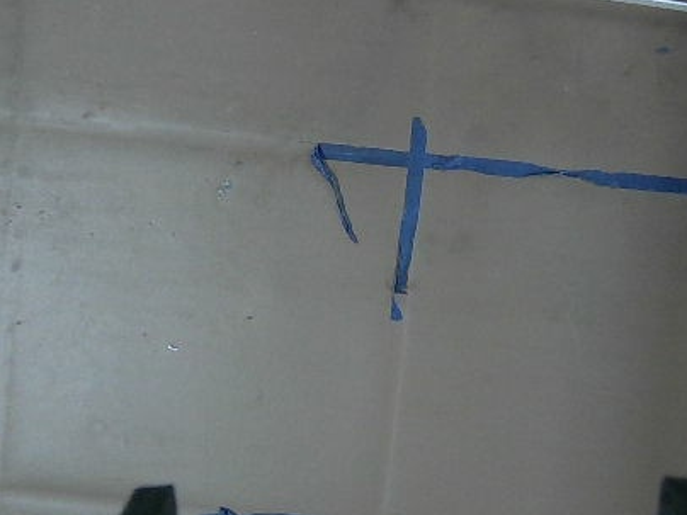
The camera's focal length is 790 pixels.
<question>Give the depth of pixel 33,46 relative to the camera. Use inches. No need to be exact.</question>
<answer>Estimated at 19 in.</answer>
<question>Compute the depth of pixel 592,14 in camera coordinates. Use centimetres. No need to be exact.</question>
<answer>Roughly 48 cm.</answer>
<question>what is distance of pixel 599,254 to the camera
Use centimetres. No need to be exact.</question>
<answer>The depth is 49 cm.</answer>
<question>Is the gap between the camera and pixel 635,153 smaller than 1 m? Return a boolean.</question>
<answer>true</answer>
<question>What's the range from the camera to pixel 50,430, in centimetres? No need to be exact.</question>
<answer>About 52 cm from the camera.</answer>
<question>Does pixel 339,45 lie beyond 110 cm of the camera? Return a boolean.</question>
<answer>false</answer>
